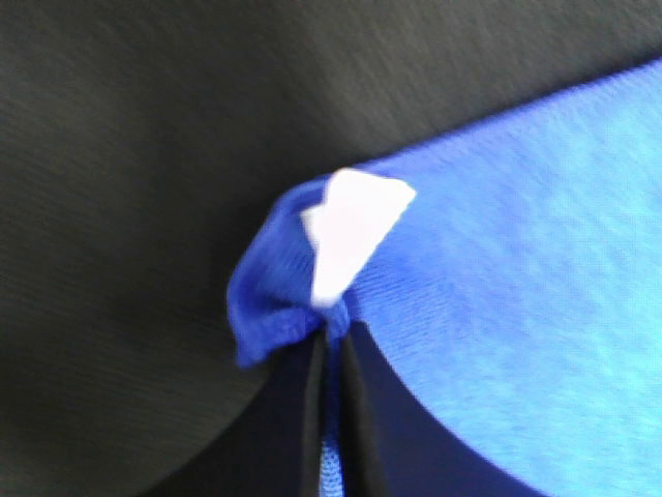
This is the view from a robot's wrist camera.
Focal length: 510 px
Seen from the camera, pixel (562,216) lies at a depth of 0.132 meters.
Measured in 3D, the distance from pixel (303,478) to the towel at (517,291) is 0.090 meters.
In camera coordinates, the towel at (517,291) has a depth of 0.133 meters.
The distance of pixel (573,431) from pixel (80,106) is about 0.148 meters.
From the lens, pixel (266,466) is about 0.065 meters away.
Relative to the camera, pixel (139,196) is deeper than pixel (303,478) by 0.050 meters.
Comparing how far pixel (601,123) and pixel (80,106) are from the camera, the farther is pixel (601,123).
